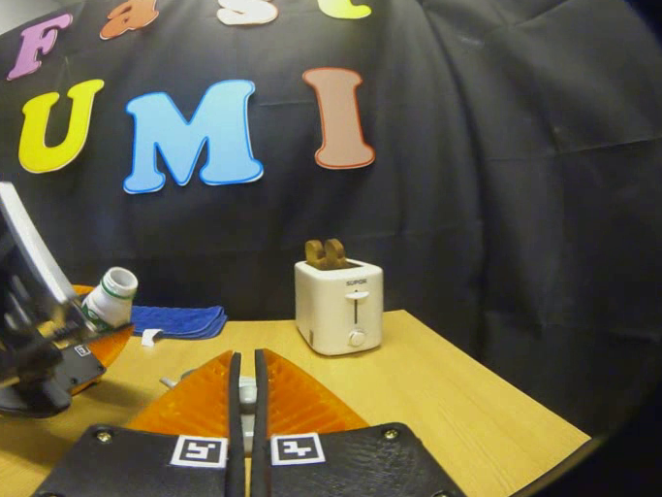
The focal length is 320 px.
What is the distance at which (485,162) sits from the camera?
68.0cm

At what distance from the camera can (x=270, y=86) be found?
685 millimetres

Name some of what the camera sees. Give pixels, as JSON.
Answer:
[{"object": "water bottle", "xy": [110, 297]}, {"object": "lid", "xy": [247, 391]}]

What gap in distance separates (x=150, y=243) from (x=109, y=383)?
1.426 ft

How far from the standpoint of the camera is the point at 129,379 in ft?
1.21

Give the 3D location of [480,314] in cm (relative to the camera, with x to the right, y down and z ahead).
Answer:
(38.7, 19.0, 69.9)

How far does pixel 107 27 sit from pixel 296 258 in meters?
1.08

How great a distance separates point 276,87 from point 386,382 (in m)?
0.77

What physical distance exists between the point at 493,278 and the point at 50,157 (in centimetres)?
120.7

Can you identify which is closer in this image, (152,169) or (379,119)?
(152,169)

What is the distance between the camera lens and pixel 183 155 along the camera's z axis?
25.57 inches

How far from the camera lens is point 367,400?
36.5 centimetres

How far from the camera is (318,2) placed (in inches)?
27.49

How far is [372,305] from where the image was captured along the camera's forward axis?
51.3cm

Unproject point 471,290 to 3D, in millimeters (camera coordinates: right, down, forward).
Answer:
(362, 123, 717)

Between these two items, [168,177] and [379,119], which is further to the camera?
[379,119]

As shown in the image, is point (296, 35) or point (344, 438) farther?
point (296, 35)

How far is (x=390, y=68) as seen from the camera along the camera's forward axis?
0.74 m
